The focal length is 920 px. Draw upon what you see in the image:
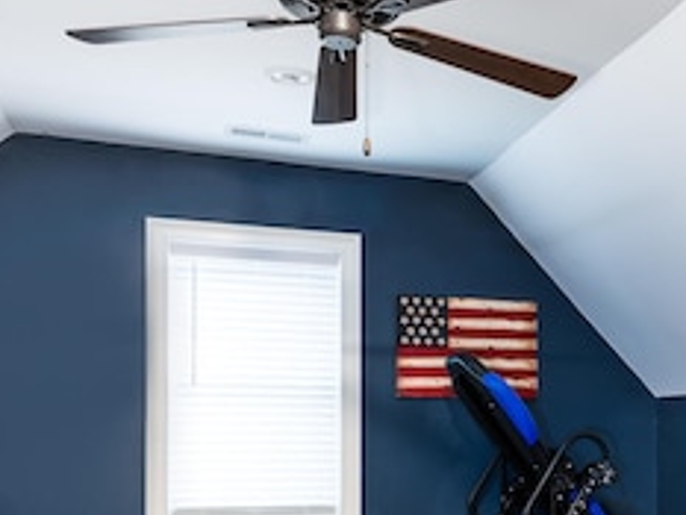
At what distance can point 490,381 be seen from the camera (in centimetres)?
407

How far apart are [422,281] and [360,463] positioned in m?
1.03

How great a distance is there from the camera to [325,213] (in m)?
5.03

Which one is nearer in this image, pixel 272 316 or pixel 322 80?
pixel 322 80

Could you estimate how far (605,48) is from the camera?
3.32m

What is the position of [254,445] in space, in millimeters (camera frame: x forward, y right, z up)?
(4809, -430, -962)

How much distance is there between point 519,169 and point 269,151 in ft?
4.04

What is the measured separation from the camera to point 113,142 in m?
4.91

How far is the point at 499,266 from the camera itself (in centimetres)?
515

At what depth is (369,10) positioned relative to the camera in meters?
2.45

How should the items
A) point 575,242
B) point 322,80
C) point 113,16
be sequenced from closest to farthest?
point 322,80
point 113,16
point 575,242

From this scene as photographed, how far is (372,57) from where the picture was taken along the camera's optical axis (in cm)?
353

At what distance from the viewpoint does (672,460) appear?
4.93 meters

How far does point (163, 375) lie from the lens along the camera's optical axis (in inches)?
190

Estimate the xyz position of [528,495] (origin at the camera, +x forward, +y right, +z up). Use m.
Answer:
(4.29, 0.88, -1.14)

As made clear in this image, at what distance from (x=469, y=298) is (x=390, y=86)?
1.62 metres

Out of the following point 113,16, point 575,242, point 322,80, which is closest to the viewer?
point 322,80

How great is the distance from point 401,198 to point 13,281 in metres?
1.90

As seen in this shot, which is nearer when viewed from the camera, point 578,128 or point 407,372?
point 578,128

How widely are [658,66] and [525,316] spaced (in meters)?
2.12

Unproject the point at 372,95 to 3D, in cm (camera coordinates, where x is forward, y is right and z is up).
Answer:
(394, 14, 64)

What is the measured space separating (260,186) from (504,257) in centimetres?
134
